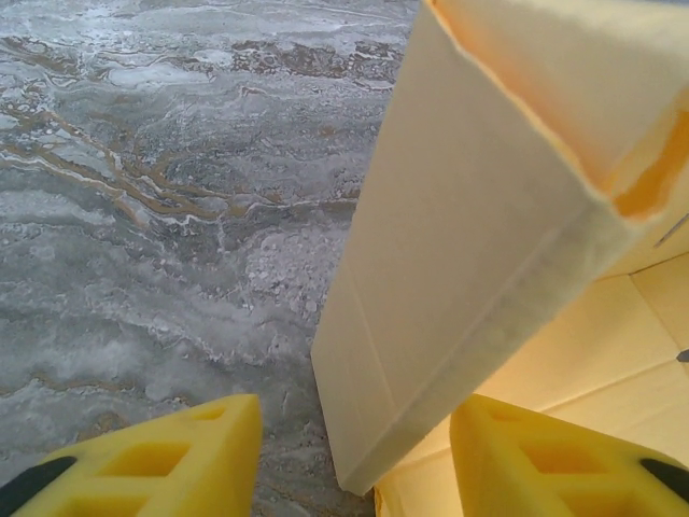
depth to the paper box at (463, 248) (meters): 0.053
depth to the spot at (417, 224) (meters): 0.062
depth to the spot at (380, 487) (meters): 0.113
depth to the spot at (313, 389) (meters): 0.124
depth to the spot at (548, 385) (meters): 0.143
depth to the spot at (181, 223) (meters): 0.143
